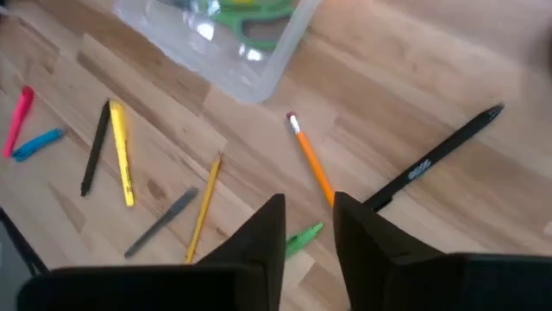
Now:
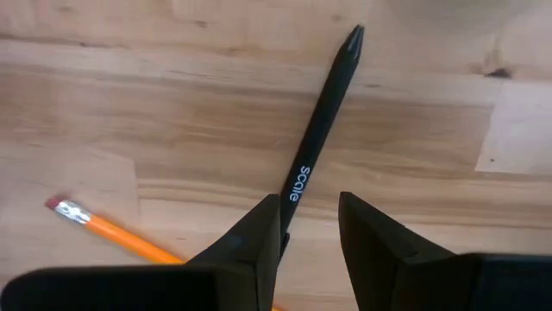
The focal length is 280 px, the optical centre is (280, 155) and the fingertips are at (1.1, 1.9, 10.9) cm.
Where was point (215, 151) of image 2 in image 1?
[379, 130]
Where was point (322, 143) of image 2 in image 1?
[441, 157]
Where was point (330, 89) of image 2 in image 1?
[465, 129]
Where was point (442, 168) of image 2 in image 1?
[512, 214]
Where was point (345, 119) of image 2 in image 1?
[465, 151]
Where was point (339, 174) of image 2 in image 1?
[444, 181]
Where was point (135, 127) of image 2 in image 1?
[350, 99]
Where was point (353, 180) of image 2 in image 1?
[451, 188]
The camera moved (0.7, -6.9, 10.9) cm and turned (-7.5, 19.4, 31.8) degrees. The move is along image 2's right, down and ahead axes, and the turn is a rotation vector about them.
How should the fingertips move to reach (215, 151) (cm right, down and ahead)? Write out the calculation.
Match in image 1: (379, 130)
Lens distortion: small
With the camera's turn undone = (379, 130) rotated by (7.5, -19.4, -31.8) degrees = (249, 73)
Parallax in y = 73 − 151 = -78 px
Pixels from centre = 73 − 155 = -82 px
Depth = (focal length × move down − pixels from centre × move ahead) ÷ parallax = (280 × (-6.9) − (-82) × 10.9) ÷ (-78) = (-1932 − (-893.8)) ÷ (-78) = -1038.2 ÷ (-78) = 13.3 cm
Right of the camera = (x − centre x) × depth ÷ focal length = (215 − 280) × 13.3 ÷ 280 = -3.1 cm
Down from the camera = (y − centre y) × depth ÷ focal length = (151 − 155) × 13.3 ÷ 280 = -0.2 cm
Offset = (right, down, depth) − fingertips = (-3.1, -0.2, 13.3) − (1.1, 1.9, 10.9) = (-4.2, -2.1, 2.4) cm
Between the fingers? no
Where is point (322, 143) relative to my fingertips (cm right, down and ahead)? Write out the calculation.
Match in image 1: (441, 157)
Lens distortion: small
With the camera's turn undone = (441, 157) rotated by (7.5, -19.4, -31.8) degrees = (309, 70)
Parallax in y = 70 − 143 = -73 px
Pixels from centre = 70 − 155 = -85 px
Depth = (focal length × move down − pixels from centre × move ahead) ÷ parallax = (280 × (-6.9) − (-85) × 10.9) ÷ (-73) = (-1932 − (-926.5)) ÷ (-73) = -1005.5 ÷ (-73) = 13.8 cm
Right of the camera = (x − centre x) × depth ÷ focal length = (322 − 280) × 13.8 ÷ 280 = 2.1 cm
Down from the camera = (y − centre y) × depth ÷ focal length = (143 − 155) × 13.8 ÷ 280 = -0.6 cm
Offset = (right, down, depth) − fingertips = (2.1, -0.6, 13.8) − (1.1, 1.9, 10.9) = (1.0, -2.5, 2.9) cm
Between the fingers? no
